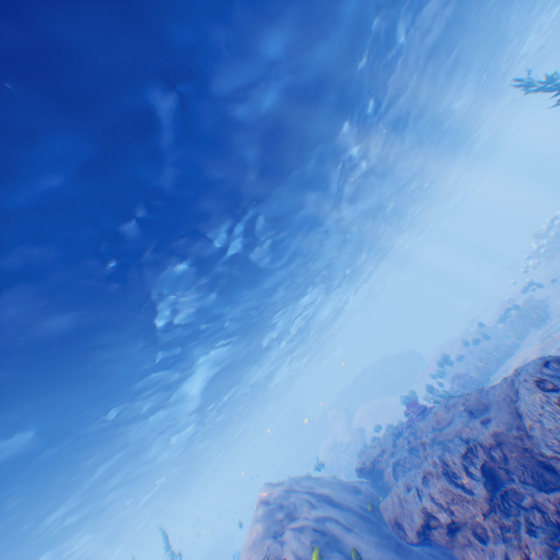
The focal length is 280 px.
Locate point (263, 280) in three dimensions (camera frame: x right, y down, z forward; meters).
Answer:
(-0.91, 0.02, 15.79)

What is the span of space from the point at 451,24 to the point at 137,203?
16.4 meters

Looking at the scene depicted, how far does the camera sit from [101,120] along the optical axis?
594 centimetres

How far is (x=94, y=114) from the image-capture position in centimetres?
578

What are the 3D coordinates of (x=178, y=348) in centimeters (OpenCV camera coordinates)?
(-503, 339, 1383)

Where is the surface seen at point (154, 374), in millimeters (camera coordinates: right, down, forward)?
(-6184, 4675, 13789)

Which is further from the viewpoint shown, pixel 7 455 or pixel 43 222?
pixel 7 455

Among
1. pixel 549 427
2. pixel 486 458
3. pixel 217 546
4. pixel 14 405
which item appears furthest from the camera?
pixel 217 546

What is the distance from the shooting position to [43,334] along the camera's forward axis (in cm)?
810

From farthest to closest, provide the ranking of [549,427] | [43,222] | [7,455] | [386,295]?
1. [386,295]
2. [7,455]
3. [43,222]
4. [549,427]

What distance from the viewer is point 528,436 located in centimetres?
495

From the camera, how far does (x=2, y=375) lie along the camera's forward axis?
315 inches

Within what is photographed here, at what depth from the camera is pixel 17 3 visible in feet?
14.1

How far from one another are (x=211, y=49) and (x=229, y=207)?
4623 mm

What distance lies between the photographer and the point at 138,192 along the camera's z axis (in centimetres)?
748

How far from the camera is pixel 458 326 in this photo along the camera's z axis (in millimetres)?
43688

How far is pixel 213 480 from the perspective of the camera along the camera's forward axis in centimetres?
5109

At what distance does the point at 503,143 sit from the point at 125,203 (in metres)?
59.1

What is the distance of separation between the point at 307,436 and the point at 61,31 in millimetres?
49745

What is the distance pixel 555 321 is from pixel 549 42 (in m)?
29.7

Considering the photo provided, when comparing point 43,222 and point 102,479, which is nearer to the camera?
point 43,222

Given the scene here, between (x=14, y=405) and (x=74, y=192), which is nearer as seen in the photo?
(x=74, y=192)

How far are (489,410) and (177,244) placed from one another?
976 cm
